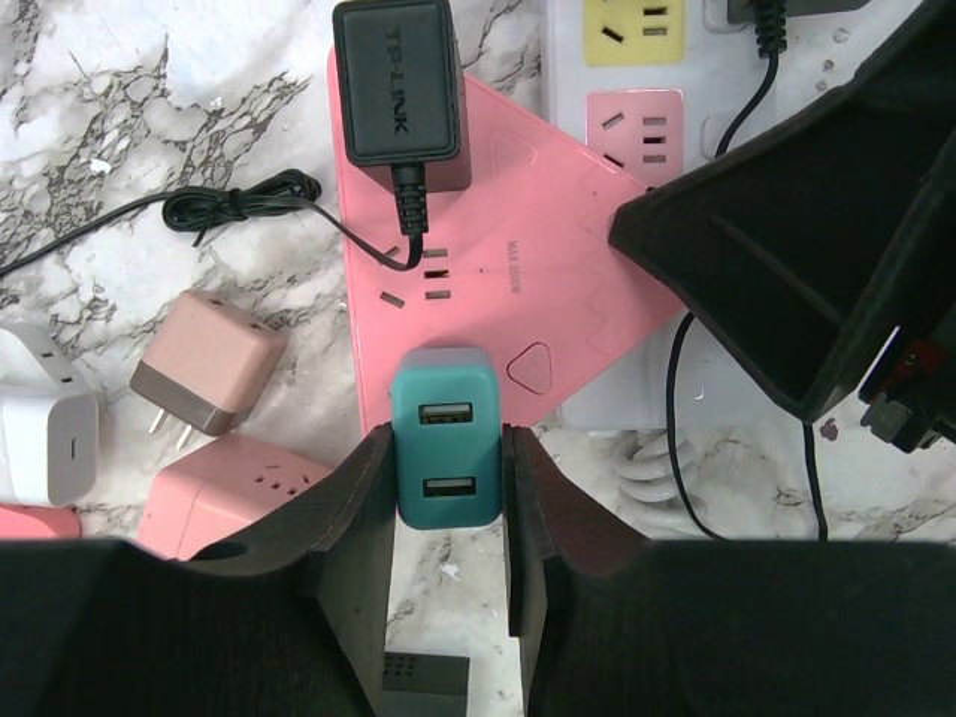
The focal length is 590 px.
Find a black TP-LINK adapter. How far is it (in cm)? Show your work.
Pixel: (396, 48)
Opposite edges: (345, 138), (466, 126)
Size in the image = √((466 − 345)² + (138 − 126)²) = 122 px
Actual size ≈ 2.8 cm
Depth = focal length × actual size / size in the image = 590 × 2.8 / 122 = 13.5 cm
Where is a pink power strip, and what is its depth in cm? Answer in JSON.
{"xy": [519, 280], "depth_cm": 18.0}
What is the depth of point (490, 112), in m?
0.174
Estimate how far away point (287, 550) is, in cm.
7.4
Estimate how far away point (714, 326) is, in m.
0.144
